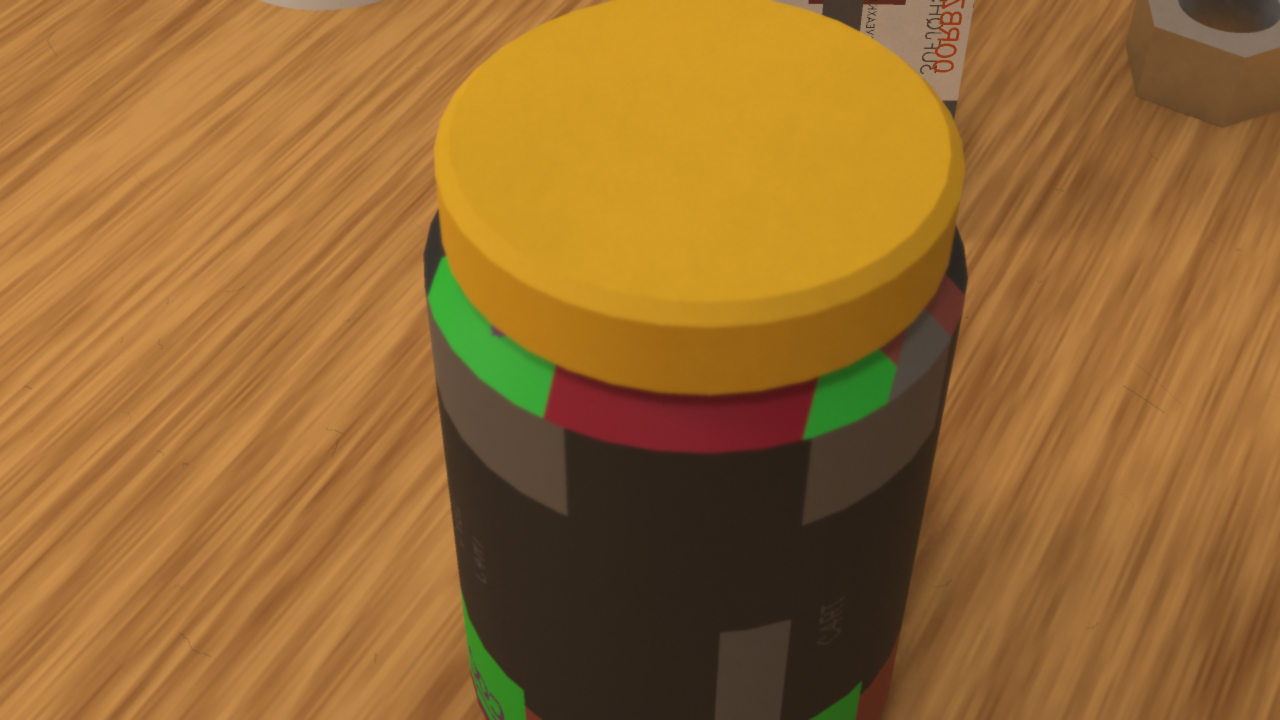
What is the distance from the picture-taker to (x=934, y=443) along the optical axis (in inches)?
9.08

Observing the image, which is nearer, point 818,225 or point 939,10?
point 818,225

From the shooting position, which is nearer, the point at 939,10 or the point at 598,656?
the point at 598,656

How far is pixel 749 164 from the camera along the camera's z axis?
20.5 cm

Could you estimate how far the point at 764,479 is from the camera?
203 mm

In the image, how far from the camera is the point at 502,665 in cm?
25.2

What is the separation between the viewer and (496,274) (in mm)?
196

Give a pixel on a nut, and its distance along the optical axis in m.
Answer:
(1207,57), 0.390 m

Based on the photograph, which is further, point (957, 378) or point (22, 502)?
point (957, 378)

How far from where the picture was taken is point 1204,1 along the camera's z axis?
414mm

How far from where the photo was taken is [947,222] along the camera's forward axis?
0.657 feet

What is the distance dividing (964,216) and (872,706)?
0.146m

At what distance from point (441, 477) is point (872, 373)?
0.447 ft

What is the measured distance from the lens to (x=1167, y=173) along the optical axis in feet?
1.270

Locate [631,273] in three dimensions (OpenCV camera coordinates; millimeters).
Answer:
(-1, -10, 191)

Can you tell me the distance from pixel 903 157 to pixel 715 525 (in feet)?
0.168

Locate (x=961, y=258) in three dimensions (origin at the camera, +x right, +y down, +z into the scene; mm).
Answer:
(43, -14, 222)

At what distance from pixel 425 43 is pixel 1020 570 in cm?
20.8
